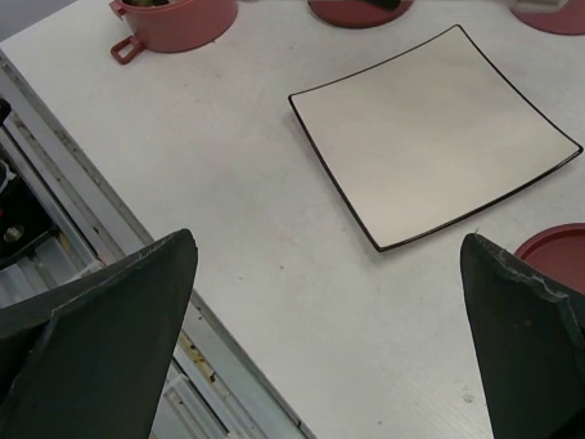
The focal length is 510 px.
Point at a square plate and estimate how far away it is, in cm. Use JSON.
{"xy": [426, 137], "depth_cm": 50.9}
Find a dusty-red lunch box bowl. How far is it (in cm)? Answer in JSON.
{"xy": [169, 19], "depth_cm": 60.4}
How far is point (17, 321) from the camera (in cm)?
8.0
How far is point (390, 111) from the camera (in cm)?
53.1
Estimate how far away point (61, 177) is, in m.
0.554
